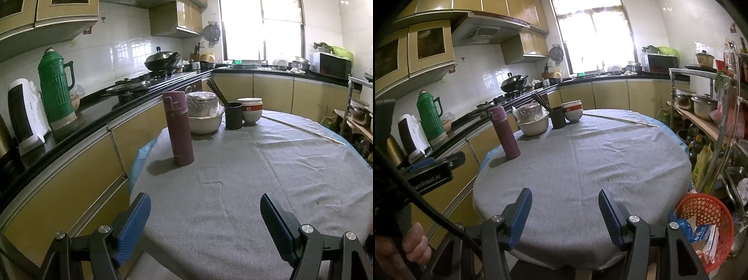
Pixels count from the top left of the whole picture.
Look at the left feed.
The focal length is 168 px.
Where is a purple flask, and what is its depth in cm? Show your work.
Pixel: (179, 129)
Opposite edges: (168, 130), (189, 127)
Size in the image = √((189 - 168)² + (130 - 127)²) = 21 px
Actual size ≈ 6.1 cm
Distance = focal length · actual size / size in the image = 168 · 6.1 / 21 = 48.8 cm
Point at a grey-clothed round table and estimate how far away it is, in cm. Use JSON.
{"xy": [259, 181], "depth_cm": 42.5}
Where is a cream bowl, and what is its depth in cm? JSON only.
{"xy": [204, 124], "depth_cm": 64.1}
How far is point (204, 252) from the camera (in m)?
0.270
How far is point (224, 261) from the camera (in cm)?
24.9
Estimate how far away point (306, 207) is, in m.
0.326
